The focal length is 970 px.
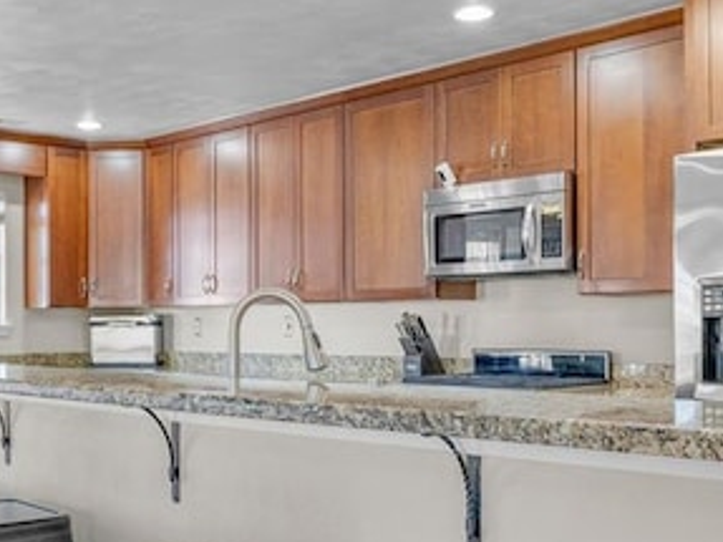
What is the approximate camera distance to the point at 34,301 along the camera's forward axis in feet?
19.7

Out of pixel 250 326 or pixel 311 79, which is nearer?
pixel 311 79

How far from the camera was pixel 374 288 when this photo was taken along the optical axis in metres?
4.84

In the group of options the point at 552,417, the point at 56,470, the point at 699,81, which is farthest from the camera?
the point at 699,81

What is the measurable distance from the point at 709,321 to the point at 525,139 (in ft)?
4.56

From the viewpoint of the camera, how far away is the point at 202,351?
6.14 metres

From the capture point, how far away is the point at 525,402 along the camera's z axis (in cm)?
154

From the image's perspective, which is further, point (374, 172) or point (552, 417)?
point (374, 172)

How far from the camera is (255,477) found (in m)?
1.90

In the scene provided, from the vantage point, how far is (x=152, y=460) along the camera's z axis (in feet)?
6.99

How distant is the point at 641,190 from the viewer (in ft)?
13.0

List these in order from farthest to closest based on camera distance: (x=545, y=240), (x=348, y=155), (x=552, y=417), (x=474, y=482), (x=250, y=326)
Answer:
(x=250, y=326) > (x=348, y=155) > (x=545, y=240) > (x=474, y=482) > (x=552, y=417)

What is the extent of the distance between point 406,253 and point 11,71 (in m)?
2.03

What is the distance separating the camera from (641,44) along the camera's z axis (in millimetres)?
3972

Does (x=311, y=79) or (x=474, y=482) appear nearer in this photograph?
(x=474, y=482)

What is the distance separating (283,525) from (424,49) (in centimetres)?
288

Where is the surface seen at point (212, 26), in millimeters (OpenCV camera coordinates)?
(-593, -961, 3870)

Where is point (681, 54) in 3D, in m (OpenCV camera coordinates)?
(1.19, -0.81, 3.87)

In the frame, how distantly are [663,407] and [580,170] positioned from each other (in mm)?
2804

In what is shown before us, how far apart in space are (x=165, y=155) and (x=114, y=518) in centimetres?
403

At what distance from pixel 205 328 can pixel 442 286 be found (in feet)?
6.66

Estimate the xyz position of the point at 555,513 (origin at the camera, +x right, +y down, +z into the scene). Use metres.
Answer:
(0.28, 0.35, 1.44)

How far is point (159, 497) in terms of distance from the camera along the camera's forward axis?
82.9 inches
